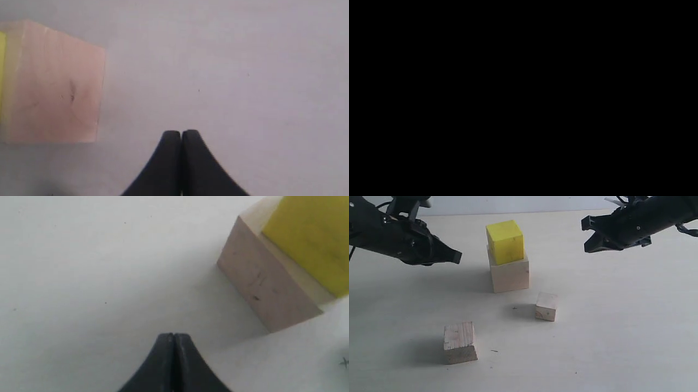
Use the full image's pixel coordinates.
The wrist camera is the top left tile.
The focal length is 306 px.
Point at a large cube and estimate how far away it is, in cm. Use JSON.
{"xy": [50, 83], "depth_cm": 22.0}
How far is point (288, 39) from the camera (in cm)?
19.8
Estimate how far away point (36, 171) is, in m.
0.285
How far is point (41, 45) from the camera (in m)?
0.218
